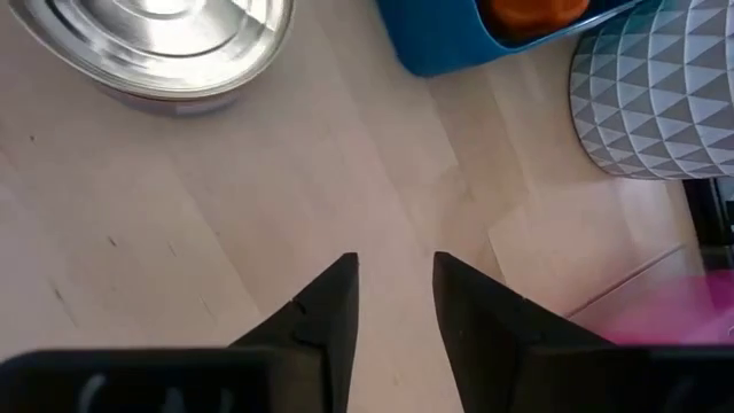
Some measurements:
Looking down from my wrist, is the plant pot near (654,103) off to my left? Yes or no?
No
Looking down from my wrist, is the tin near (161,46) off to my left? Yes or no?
Yes
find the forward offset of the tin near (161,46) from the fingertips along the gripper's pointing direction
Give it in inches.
Looks like 2.9 inches.
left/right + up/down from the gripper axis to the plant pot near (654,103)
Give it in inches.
Move 6.6 inches to the right and 1.4 inches up.
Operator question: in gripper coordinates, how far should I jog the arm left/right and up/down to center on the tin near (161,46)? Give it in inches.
In the end effector's frame, pointing the fingers straight at the tin near (161,46) calls for a shift of 3.8 inches to the left and 2.5 inches up.
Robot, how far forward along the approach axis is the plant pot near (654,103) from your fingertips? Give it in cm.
About 14.0 centimetres along the axis.
